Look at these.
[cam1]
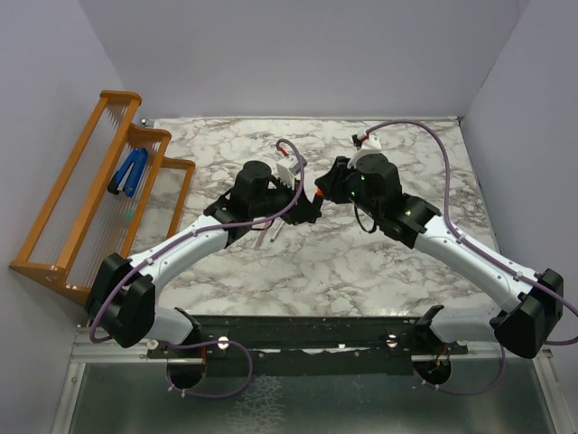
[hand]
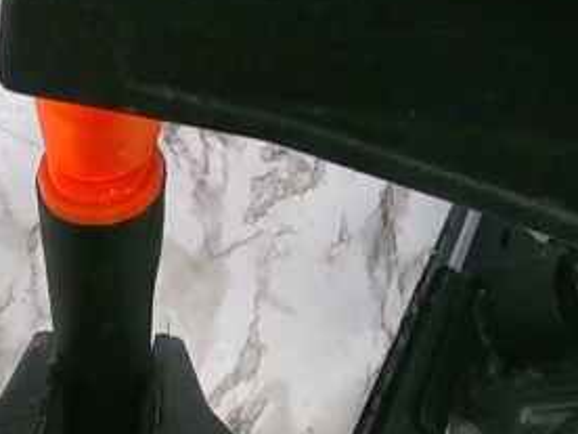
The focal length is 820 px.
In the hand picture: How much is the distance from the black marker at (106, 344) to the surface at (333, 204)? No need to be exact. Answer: approx. 379 millimetres
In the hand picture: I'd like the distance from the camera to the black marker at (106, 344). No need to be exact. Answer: approx. 111 millimetres
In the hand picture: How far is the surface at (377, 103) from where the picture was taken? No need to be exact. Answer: approx. 88 millimetres
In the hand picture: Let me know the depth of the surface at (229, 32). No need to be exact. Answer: approx. 81 millimetres
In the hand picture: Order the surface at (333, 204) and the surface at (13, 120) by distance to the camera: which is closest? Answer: the surface at (13, 120)
